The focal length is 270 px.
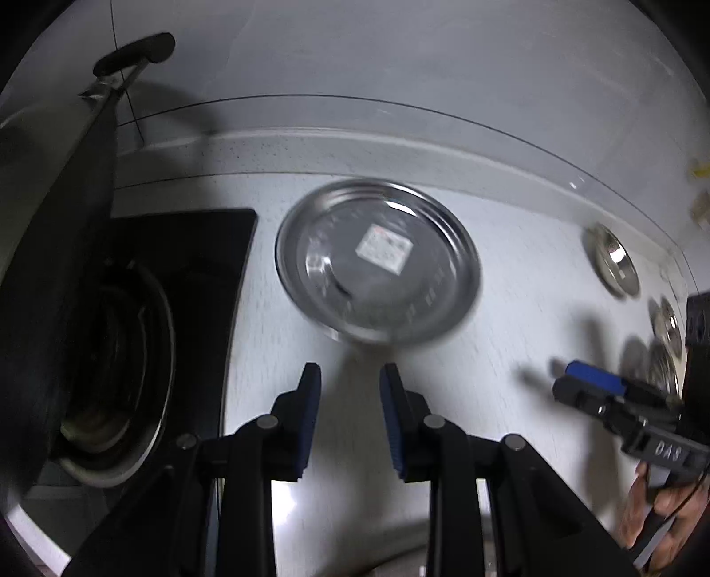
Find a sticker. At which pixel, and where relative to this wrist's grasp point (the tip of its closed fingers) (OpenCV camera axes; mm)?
[377, 262], offset (22, -64, 96)

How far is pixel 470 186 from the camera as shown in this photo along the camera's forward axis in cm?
27.0

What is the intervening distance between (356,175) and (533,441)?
12.07 inches

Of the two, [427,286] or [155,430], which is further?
[427,286]

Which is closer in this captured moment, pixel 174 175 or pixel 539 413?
pixel 539 413

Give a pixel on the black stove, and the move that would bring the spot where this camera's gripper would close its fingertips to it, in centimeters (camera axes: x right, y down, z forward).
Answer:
[187,249], offset (-14.8, -7.8, 8.0)

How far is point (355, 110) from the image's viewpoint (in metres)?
0.211

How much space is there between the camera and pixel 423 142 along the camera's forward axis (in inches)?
9.39

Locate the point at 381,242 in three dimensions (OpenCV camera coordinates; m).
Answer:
(0.026, -0.049, 0.236)

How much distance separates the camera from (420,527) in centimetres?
13.6

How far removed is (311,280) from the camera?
0.211m

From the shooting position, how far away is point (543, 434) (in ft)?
0.563

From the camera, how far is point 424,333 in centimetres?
20.2

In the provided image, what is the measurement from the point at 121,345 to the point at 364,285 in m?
0.202

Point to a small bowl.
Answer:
[615, 262]

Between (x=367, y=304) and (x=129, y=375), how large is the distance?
0.195 metres

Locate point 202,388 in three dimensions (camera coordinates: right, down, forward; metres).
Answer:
(-0.105, 0.064, 0.164)

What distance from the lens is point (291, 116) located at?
0.215 meters

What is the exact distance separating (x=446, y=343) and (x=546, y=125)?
0.831 ft

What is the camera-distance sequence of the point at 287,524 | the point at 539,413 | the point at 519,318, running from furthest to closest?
the point at 519,318
the point at 539,413
the point at 287,524
